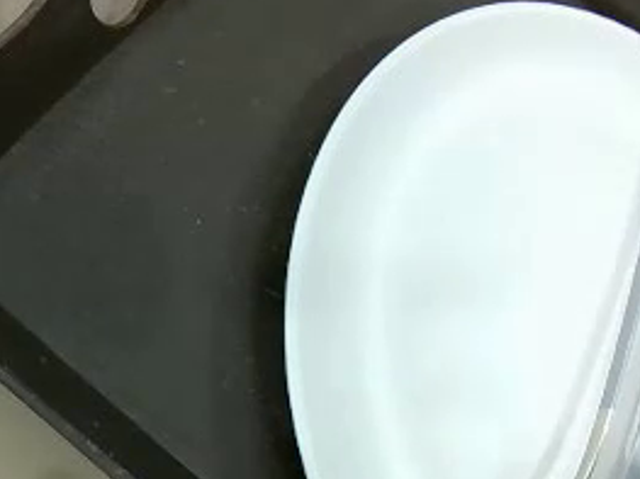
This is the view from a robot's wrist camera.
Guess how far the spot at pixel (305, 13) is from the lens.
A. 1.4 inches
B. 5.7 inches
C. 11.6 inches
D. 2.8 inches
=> C. 11.6 inches
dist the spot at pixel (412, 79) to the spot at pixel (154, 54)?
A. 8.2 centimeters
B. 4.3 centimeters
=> A. 8.2 centimeters
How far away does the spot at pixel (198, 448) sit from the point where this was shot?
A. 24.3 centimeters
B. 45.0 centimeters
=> A. 24.3 centimeters
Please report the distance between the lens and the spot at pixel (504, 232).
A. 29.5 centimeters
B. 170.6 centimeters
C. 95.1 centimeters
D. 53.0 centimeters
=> A. 29.5 centimeters
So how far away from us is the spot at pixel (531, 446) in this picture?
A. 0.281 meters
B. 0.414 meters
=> A. 0.281 meters
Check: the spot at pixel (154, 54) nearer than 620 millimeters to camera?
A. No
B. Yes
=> B. Yes
